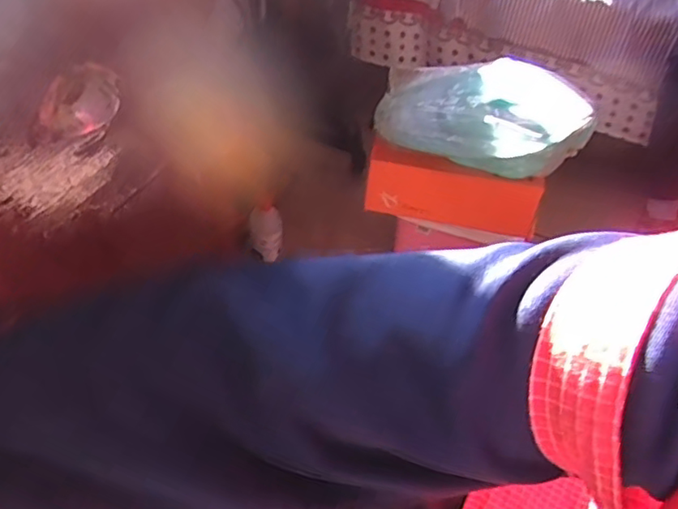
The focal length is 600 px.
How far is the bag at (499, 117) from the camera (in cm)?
106.4
